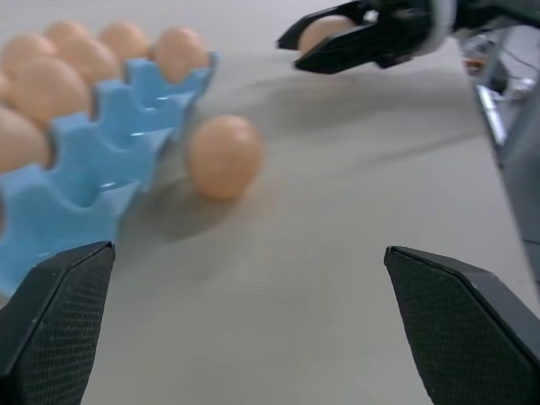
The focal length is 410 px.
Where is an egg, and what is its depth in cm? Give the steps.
Position in the image: (226, 146)
Edges: (219, 199), (231, 117)
Span in the image = √((231 - 219)² + (199 - 117)²) = 83 px
True span ≈ 4.4 cm
Distance = focal length × true span / span in the image = 410 × 4.4 / 83 = 21.7 cm
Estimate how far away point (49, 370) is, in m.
0.065
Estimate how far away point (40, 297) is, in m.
0.067
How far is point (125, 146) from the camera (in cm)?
22.7
